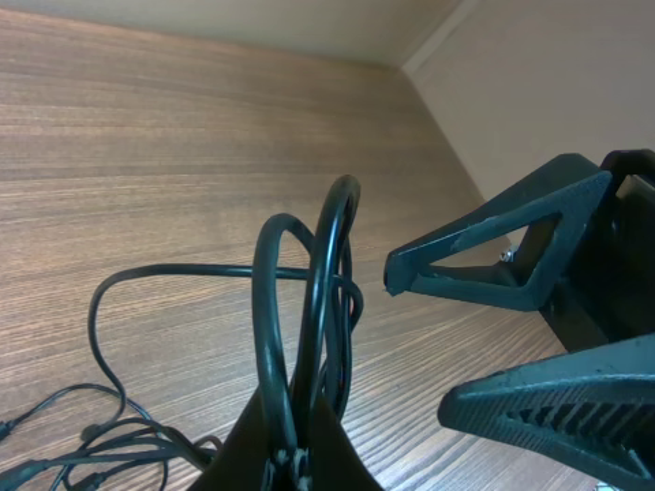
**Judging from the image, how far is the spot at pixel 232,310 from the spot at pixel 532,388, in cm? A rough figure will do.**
The distance is about 37 cm.

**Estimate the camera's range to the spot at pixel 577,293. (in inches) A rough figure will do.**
Around 7 in.

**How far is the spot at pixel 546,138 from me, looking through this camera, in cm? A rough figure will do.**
Roughly 79 cm from the viewpoint.

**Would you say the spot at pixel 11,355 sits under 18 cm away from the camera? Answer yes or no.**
no

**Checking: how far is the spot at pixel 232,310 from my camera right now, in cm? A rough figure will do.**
Maybe 45 cm.

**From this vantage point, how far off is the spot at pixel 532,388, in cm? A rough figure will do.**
11 cm, roughly.

